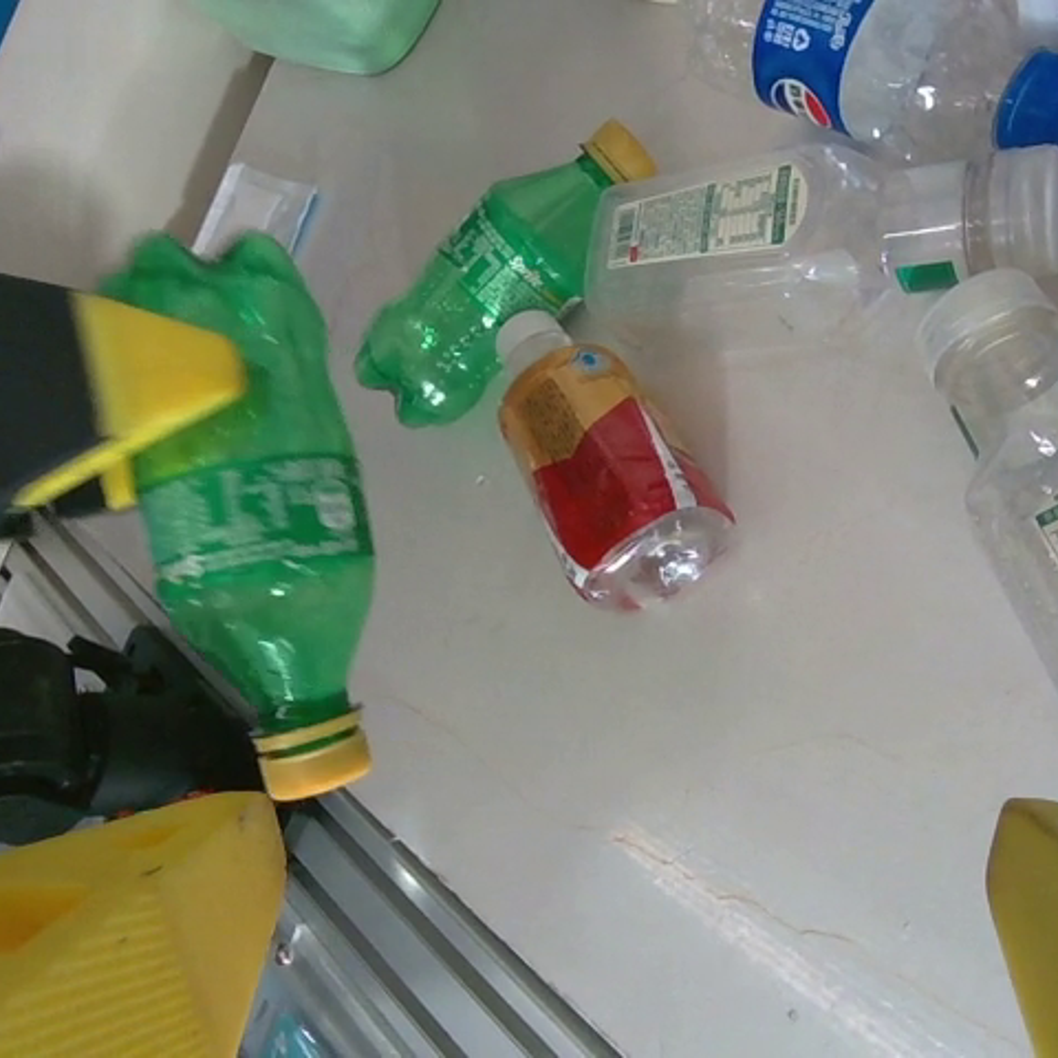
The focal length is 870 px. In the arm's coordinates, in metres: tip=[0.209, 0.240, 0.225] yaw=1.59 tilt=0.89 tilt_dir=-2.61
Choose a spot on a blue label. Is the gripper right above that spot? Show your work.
Blue label: pixel (812, 82)
Spot straight below the gripper: (985, 797)
Error right in the image ~ -0.024 m
Error up in the image ~ 0.246 m
Image right, in the arm's axes = (cos(yaw), sin(yaw)) = (cos(1.59), sin(1.59)) = (-0.019, 1.000)
Image up, in the arm's axes = (-sin(yaw), cos(yaw)) = (-1.000, -0.019)
Move = error right * image right + error up * image up = -0.024 * (-0.019, 1.000) + 0.246 * (-1.000, -0.019) = (-0.246, -0.029) m
New position = tip + move = (0.209, 0.240) + (-0.246, -0.029) = (-0.037, 0.211) m
Length of the move = sqrt((-0.246)**2 + (-0.029)**2) = 0.248 m
Lined up (within 0.02 m)? 0.248 >= 0.02, so no
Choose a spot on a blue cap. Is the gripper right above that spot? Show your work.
Blue cap: pixel (1048, 100)
Spot straight below the gripper: (985, 797)
Error right in the image ~ 0.047 m
Error up in the image ~ 0.214 m
Image right, in the arm's axes = (cos(yaw), sin(yaw)) = (cos(1.59), sin(1.59)) = (-0.019, 1.000)
Image up, in the arm's axes = (-sin(yaw), cos(yaw)) = (-1.000, -0.019)
Move = error right * image right + error up * image up = 0.047 * (-0.019, 1.000) + 0.214 * (-1.000, -0.019) = (-0.215, 0.043) m
New position = tip + move = (0.209, 0.240) + (-0.215, 0.043) = (-0.006, 0.283) m
Length of the move = sqrt((-0.215)**2 + 0.043**2) = 0.219 m
Lined up (within 0.02 m)? 0.219 >= 0.02, so no
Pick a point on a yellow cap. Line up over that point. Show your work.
Yellow cap: pixel (303, 776)
Spot straight below the gripper: (985, 797)
Error right in the image ~ -0.158 m
Error up in the image ~ 0.005 m
Image right, in the arm's axes = (cos(yaw), sin(yaw)) = (cos(1.59), sin(1.59)) = (-0.019, 1.000)
Image up, in the arm's axes = (-sin(yaw), cos(yaw)) = (-1.000, -0.019)
Move = error right * image right + error up * image up = -0.158 * (-0.019, 1.000) + 0.005 * (-1.000, -0.019) = (-0.002, -0.158) m
New position = tip + move = (0.209, 0.240) + (-0.002, -0.158) = (0.207, 0.082) m
Length of the move = sqrt((-0.002)**2 + (-0.158)**2) = 0.158 m
Lined up already (within 0.02 m)? 0.158 >= 0.02, so no
